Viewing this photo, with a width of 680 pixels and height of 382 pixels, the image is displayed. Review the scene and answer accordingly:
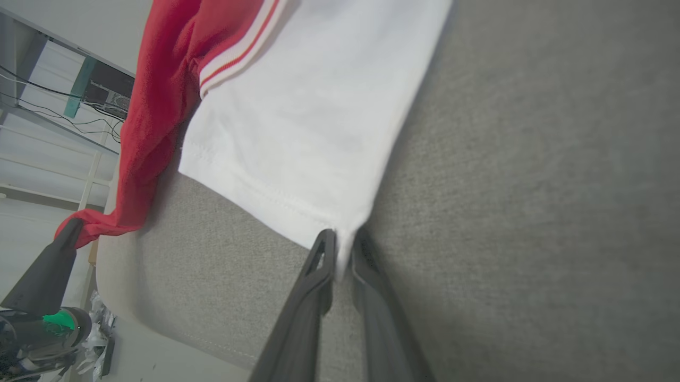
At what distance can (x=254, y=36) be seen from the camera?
11.6 cm

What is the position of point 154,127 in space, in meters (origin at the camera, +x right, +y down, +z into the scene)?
(-0.119, -0.055, 0.166)

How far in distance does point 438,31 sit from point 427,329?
0.08 meters

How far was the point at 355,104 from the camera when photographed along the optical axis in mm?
87

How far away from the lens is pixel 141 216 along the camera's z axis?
21.7 centimetres

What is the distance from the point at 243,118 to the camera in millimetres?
123

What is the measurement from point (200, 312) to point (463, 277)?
16.1cm

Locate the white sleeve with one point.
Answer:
(308,105)

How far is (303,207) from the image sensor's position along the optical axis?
0.10 meters

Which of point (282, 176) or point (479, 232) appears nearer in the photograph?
point (479, 232)

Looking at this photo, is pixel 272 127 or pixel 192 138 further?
pixel 192 138

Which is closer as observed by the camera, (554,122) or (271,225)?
(554,122)

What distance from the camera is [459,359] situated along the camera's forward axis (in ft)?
0.21

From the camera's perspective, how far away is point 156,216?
23.1 cm

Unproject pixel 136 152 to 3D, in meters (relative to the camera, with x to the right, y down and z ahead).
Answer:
(-0.134, -0.040, 0.169)

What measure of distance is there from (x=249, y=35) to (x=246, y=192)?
72 millimetres

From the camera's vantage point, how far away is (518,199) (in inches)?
2.31

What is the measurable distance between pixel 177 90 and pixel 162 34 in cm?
3.1
